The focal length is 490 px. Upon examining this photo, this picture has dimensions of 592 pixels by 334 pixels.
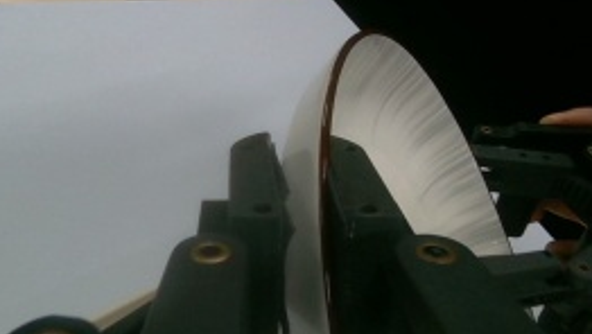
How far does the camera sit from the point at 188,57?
401 mm

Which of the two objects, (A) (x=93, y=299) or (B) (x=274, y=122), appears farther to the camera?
(B) (x=274, y=122)

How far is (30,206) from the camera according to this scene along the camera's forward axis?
255 millimetres

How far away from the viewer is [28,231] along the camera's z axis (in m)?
0.247

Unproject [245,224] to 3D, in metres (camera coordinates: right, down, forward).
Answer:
(-0.008, 0.009, 0.078)

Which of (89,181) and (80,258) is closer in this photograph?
(80,258)

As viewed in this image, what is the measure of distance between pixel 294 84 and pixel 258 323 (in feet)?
1.287

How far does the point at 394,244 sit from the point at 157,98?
308mm

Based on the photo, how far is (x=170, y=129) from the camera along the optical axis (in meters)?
0.343

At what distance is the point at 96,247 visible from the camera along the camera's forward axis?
0.862 feet

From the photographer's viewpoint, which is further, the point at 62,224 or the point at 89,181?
the point at 89,181

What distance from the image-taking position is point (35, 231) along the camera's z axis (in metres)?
0.249

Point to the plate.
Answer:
[407, 125]

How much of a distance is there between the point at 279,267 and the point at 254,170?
2.2 cm

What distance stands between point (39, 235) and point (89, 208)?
0.106 ft

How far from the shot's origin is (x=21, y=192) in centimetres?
25.6

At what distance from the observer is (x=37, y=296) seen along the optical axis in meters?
0.231

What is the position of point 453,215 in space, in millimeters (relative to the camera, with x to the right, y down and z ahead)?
(64, 20, 210)
